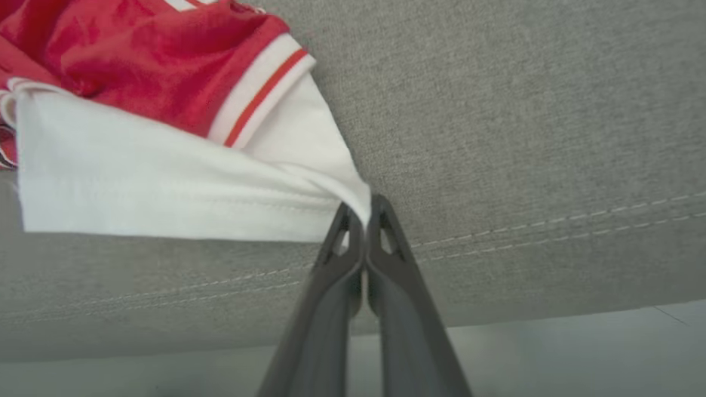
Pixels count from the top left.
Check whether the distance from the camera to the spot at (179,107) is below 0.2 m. yes
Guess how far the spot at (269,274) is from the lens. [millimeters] Roughly 157 mm.
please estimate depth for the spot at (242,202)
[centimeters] 13.4 cm from the camera.
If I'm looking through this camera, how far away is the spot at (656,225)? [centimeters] It's roughly 11.3 cm from the lens.
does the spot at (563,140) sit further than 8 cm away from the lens yes
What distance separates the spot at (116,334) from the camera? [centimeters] The depth is 19.4 cm.
